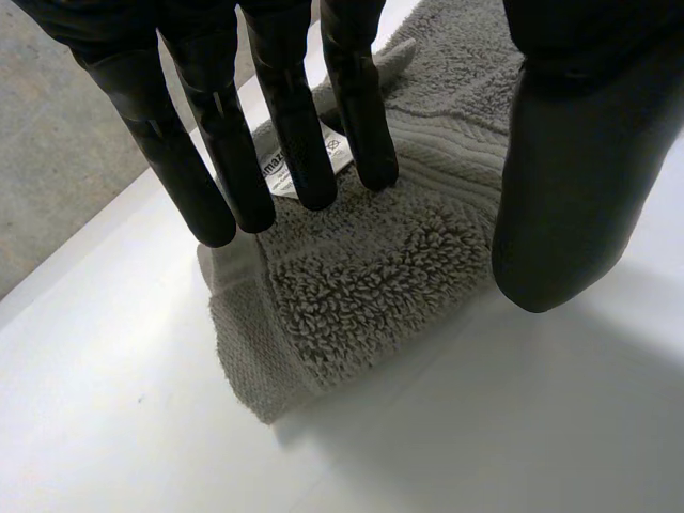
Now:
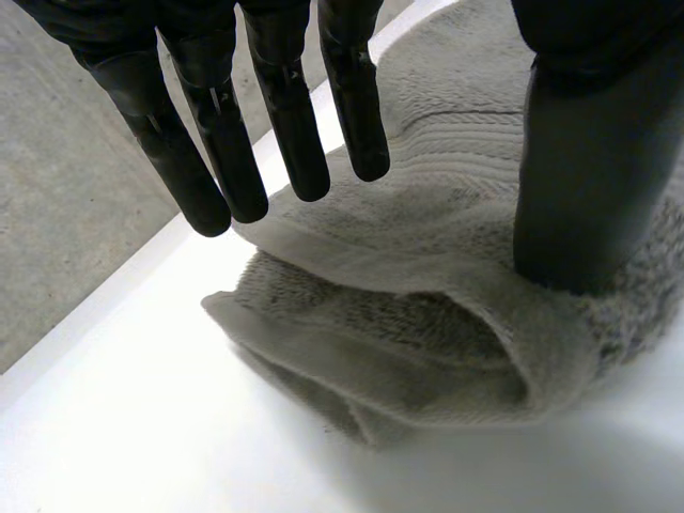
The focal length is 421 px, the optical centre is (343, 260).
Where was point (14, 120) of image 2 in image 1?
out of view
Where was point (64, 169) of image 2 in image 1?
out of view
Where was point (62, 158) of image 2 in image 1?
out of view
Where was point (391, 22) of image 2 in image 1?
out of view
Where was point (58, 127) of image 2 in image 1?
out of view
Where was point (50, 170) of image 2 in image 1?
out of view
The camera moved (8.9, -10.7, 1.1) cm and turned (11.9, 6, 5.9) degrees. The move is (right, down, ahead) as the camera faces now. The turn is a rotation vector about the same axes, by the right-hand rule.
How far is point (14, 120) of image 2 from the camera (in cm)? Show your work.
In image 1: out of view, so can't triangulate
Depth by eye ≈ 50.2 cm
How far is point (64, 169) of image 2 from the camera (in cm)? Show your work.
In image 1: out of view, so can't triangulate
Depth by eye ≈ 53.7 cm
